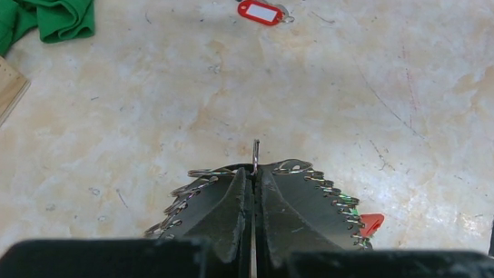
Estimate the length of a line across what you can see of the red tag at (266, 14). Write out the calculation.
True size ~ 4.9 cm
Edge pixels: (239, 5), (282, 19)
Apparent size = sqrt((282 - 239)**2 + (19 - 5)**2) = 45 px
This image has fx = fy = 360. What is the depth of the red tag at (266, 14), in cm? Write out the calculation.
Distance from the camera = focal length * true size / apparent size = 360 * 4.9 / 45 = 39.2 cm
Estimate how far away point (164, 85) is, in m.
0.338
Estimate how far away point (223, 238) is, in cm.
8.0
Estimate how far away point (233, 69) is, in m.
0.341
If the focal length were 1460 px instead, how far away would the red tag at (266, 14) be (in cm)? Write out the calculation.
Distance from the camera = focal length * true size / apparent size = 1460 * 4.9 / 45 = 159.0 cm
